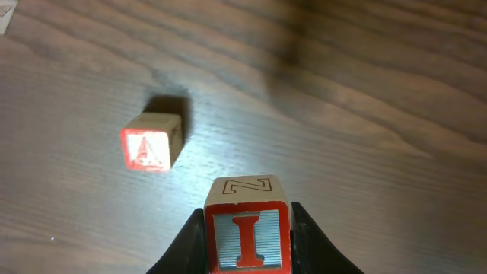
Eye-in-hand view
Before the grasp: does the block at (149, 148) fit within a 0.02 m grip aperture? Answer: no
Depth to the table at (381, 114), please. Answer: roughly 0.168 m
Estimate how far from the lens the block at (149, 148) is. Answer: roughly 0.155 m
